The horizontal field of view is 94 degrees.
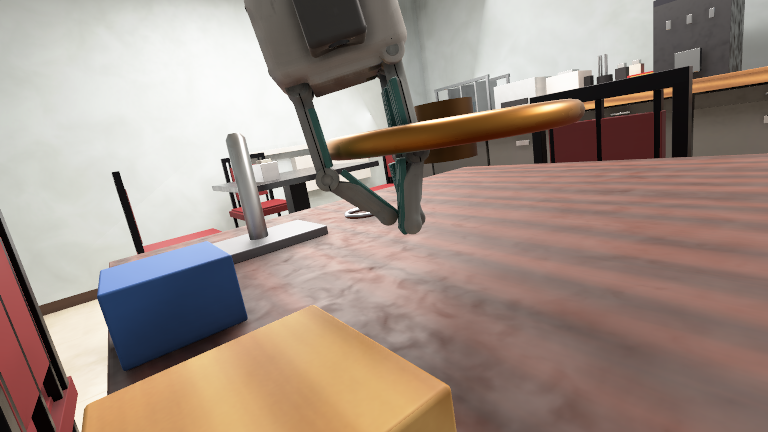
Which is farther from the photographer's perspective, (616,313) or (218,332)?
(218,332)

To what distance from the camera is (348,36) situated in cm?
18.3

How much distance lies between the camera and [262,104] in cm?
365.6

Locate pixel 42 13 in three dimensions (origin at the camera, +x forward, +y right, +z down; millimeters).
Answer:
(2644, -2521, -1495)

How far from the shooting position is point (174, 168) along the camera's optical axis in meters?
3.228

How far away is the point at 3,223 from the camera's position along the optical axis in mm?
697

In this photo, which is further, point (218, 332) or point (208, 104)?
point (208, 104)

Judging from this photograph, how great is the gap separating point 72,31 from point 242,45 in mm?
1281

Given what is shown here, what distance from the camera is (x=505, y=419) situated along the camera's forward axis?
163mm

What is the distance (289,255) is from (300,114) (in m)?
0.292

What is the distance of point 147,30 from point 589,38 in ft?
12.773

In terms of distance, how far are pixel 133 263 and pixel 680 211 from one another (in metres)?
0.564

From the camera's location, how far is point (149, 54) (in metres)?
3.054

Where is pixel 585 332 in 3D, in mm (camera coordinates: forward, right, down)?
(216, 122, 70)

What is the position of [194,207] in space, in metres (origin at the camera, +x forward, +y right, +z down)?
(3.349, -1.771, -0.079)

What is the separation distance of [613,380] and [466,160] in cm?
362.0

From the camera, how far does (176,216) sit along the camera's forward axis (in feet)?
10.712

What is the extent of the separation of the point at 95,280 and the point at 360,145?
3654mm

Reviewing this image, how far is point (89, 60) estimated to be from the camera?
9.261 ft

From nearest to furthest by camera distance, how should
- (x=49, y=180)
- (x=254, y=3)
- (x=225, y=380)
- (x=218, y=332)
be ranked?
(x=225, y=380), (x=254, y=3), (x=218, y=332), (x=49, y=180)

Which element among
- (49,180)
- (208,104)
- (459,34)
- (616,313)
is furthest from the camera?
(459,34)

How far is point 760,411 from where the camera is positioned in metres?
0.147

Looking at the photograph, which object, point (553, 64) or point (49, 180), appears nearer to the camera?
point (49, 180)
